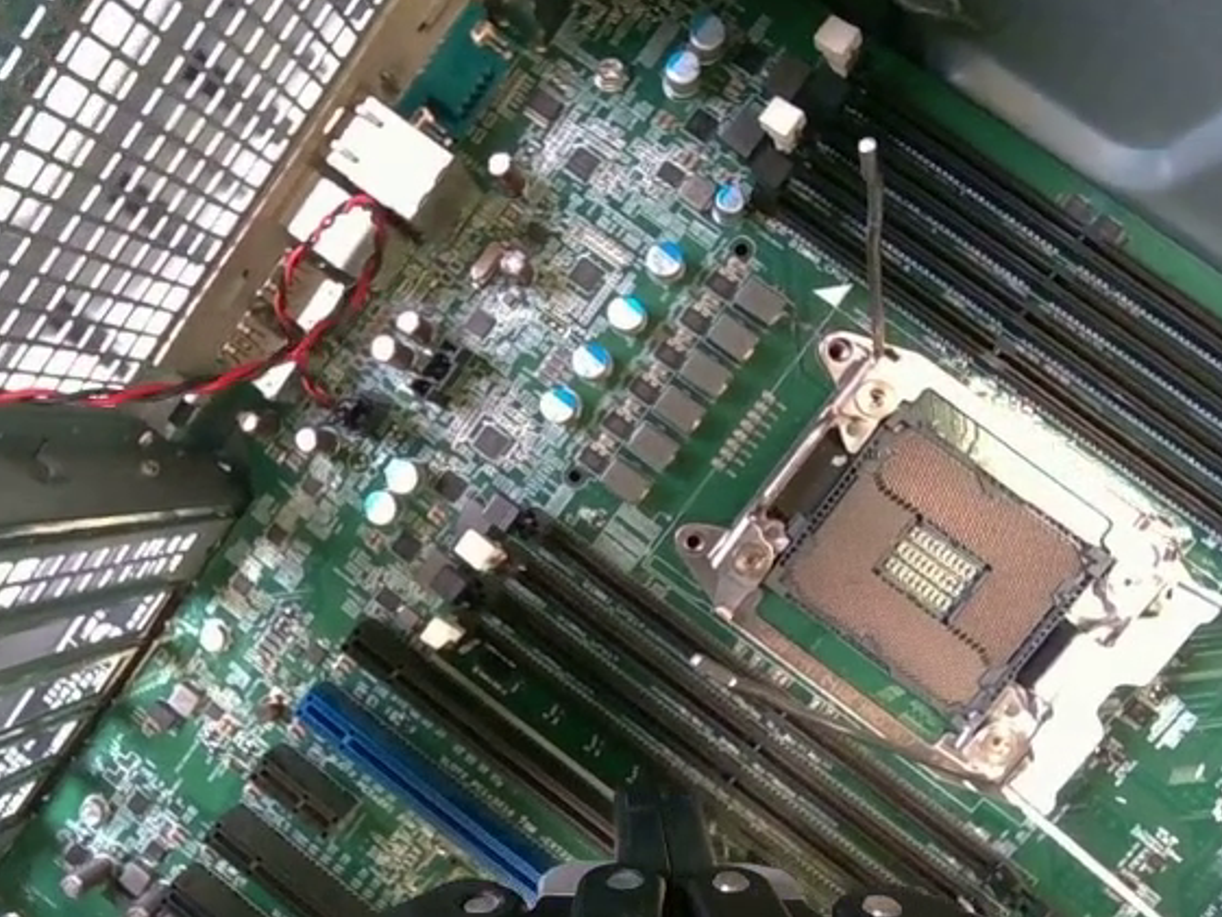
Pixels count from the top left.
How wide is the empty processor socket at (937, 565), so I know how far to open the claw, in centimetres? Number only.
5.8

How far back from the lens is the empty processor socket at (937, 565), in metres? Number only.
0.199

